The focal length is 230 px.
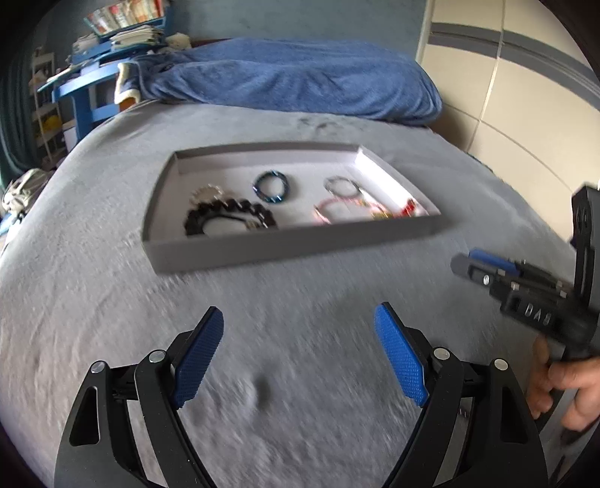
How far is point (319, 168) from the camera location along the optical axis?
33.3 cm

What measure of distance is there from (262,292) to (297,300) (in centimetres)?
2.7

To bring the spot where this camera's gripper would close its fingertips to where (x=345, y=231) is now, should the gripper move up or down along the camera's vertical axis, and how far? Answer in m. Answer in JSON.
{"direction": "up", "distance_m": 0.049}

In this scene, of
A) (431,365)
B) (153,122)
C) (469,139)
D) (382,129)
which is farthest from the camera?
(469,139)

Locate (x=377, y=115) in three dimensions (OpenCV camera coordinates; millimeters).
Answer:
(310, -530, 778)

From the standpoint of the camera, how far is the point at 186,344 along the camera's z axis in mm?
76

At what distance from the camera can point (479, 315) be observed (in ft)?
0.566

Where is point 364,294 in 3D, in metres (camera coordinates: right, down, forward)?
(0.052, 0.038, 0.179)

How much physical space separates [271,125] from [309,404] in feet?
1.759

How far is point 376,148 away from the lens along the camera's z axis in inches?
18.75

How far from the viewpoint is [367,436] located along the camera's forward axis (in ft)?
0.328

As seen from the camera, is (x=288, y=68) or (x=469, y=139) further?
(x=469, y=139)

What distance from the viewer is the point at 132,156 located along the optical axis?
321 mm

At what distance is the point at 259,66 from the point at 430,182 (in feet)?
2.542

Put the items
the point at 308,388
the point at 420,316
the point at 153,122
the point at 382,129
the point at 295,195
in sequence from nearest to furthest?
the point at 308,388, the point at 420,316, the point at 295,195, the point at 153,122, the point at 382,129

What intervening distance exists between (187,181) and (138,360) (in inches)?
9.09

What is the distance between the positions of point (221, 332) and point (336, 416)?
8.4cm

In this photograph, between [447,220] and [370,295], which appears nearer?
[370,295]

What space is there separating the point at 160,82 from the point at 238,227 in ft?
2.761

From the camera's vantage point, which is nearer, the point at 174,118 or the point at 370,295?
the point at 370,295

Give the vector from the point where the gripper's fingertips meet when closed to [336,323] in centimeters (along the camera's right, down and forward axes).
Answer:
(2.6, 1.9, 2.7)

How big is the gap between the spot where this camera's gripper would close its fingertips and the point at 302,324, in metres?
0.030

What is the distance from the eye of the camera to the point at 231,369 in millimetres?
125

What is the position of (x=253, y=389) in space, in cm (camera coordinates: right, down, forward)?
(-2.8, 8.4, 11.8)

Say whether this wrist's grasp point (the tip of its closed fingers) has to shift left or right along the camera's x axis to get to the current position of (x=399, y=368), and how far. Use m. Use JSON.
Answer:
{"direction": "right", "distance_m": 0.041}

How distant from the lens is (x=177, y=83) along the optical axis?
0.607 meters

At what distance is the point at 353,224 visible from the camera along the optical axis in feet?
0.615
